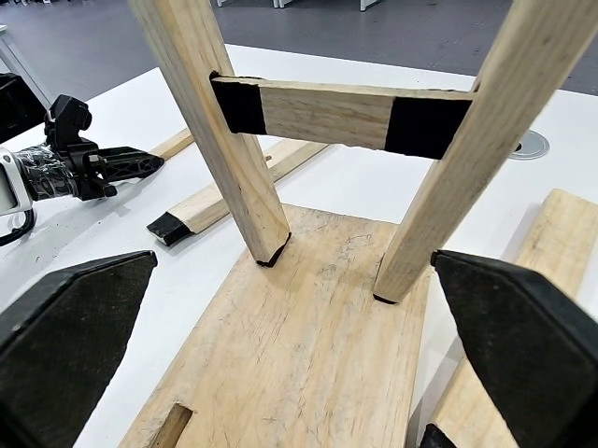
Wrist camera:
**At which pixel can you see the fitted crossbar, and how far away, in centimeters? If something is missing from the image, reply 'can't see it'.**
327,113, 11.6 cm

